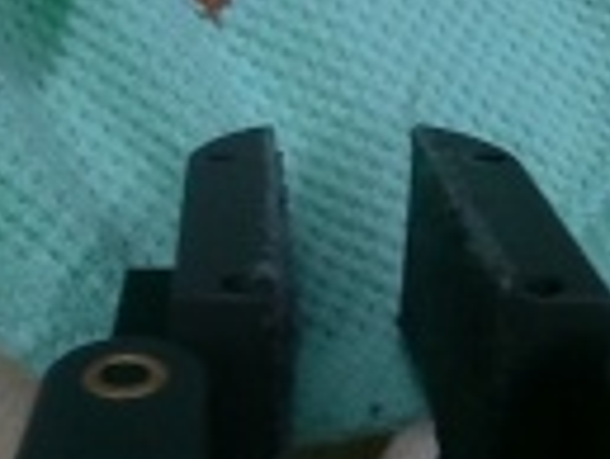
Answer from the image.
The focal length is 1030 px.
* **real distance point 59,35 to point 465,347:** 5 centimetres.
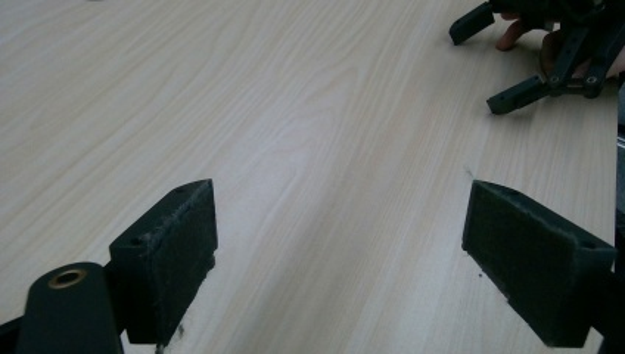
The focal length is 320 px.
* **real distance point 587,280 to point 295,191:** 18 centimetres.
